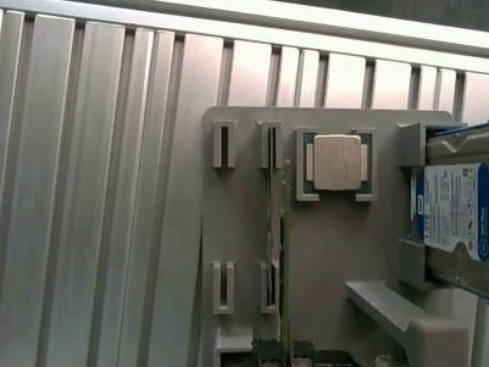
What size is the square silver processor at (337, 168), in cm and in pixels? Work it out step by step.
Real span ~ 4.3 cm
Edges: (337, 134), (337, 189)
Span in pixels = 189 - 134 = 55 px
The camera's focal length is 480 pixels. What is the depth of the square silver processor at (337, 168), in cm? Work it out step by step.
Depth = focal length * real span / span in pixels = 480 * 4.3 / 55 = 37.5 cm
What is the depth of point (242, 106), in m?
0.388
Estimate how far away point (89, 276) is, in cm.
37.9
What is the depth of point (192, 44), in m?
0.390
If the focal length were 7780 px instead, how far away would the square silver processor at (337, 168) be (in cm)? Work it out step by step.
Depth = focal length * real span / span in pixels = 7780 * 4.3 / 55 = 608.3 cm
